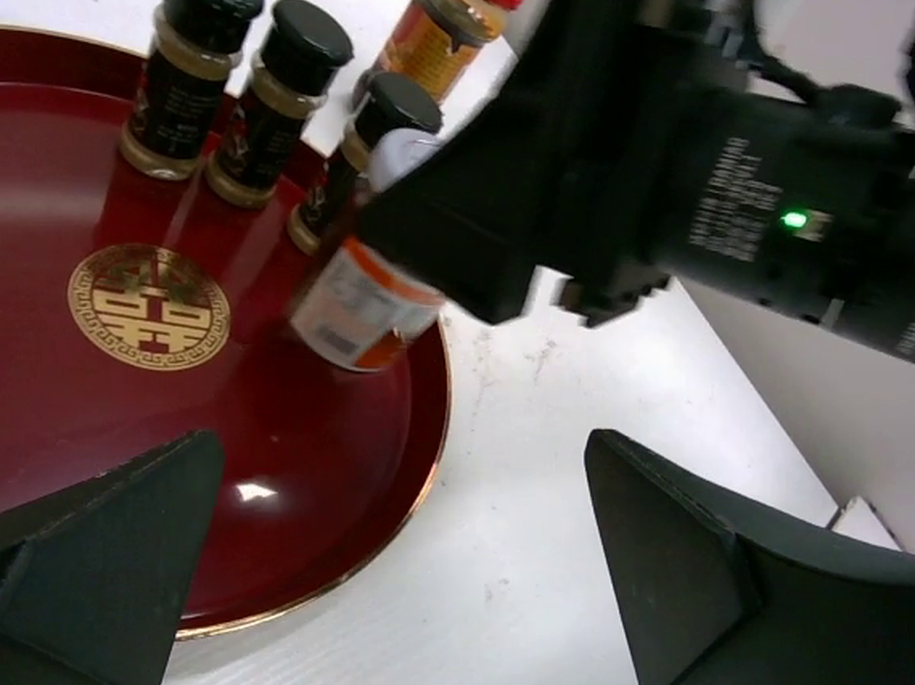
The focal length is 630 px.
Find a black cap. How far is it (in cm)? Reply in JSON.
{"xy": [213, 12], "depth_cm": 26.0}
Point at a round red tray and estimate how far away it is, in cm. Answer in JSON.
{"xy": [102, 304], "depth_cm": 27.2}
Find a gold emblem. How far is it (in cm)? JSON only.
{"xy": [145, 301], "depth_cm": 28.5}
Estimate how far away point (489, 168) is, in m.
0.187
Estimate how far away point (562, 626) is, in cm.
32.7
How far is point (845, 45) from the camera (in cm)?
57.7
